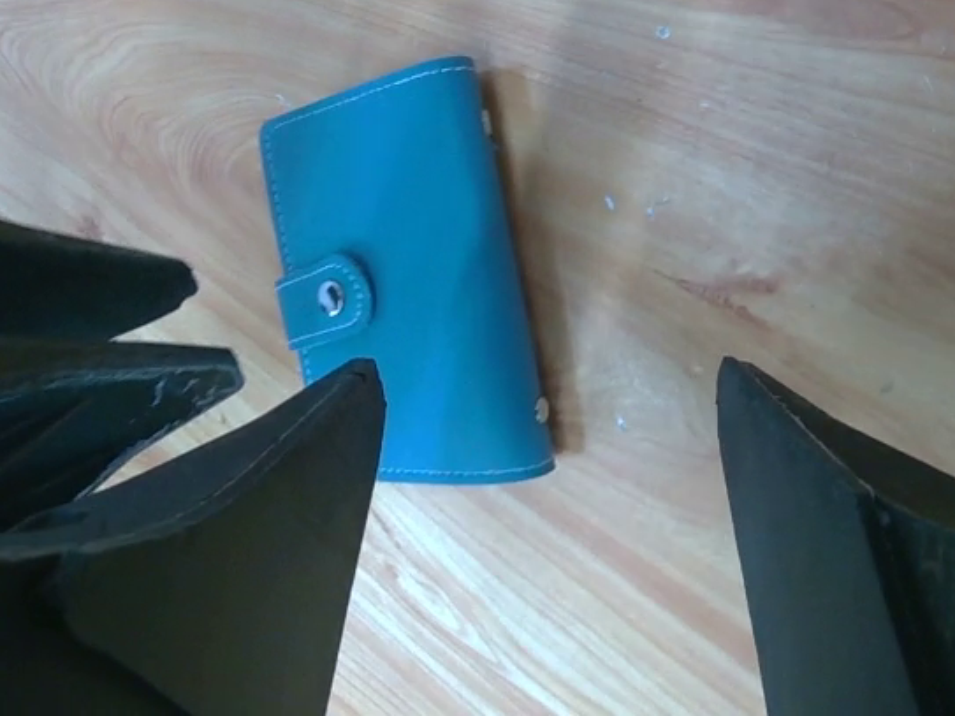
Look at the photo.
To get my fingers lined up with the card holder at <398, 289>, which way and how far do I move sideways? left by 3.3 centimeters
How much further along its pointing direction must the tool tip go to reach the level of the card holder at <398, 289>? approx. 4.3 centimeters
